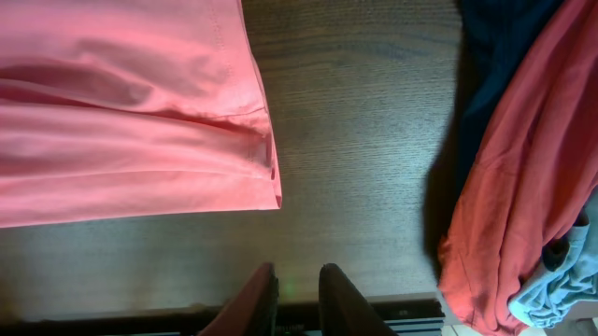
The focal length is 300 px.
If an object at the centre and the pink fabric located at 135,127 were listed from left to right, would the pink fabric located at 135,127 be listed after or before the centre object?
before
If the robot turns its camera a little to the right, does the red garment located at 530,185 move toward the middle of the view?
yes
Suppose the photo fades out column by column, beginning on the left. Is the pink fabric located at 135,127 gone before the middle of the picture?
yes
